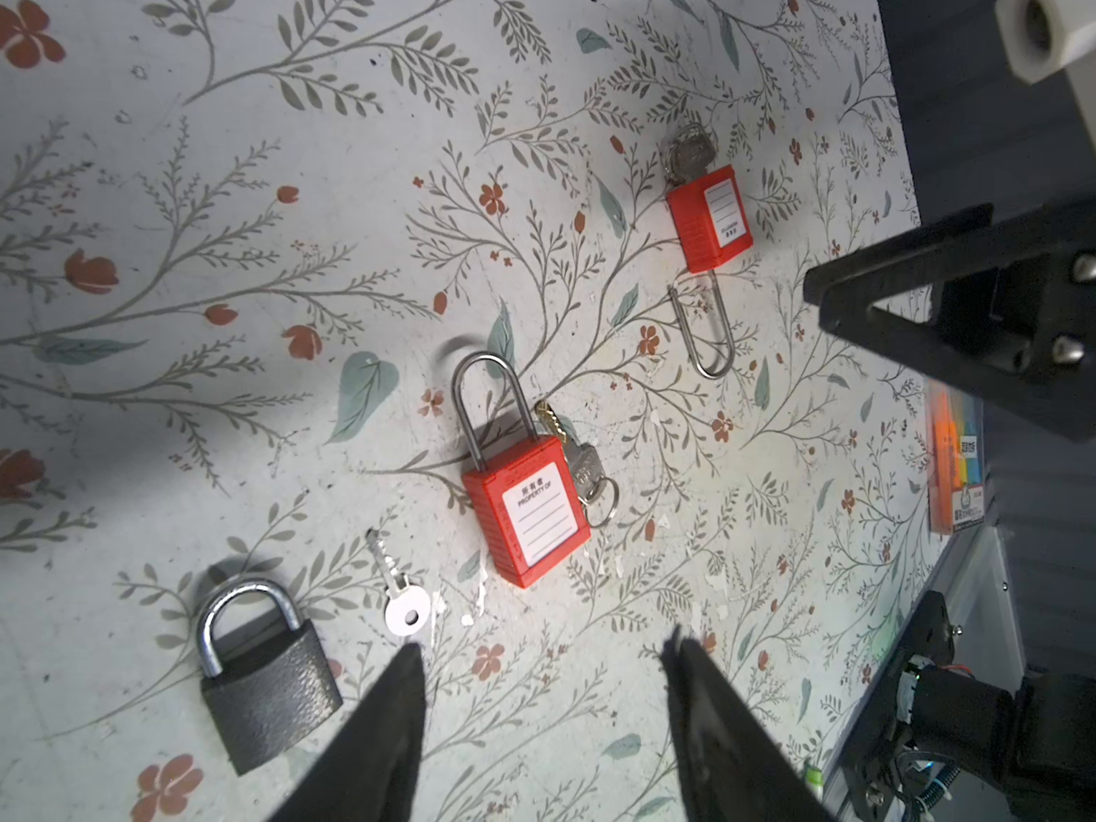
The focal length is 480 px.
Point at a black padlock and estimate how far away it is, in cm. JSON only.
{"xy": [264, 670], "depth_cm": 14.5}
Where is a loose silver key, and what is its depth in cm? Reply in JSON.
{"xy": [398, 591], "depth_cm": 18.1}
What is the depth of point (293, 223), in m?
0.165
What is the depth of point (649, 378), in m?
0.259
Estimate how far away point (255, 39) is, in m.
0.161
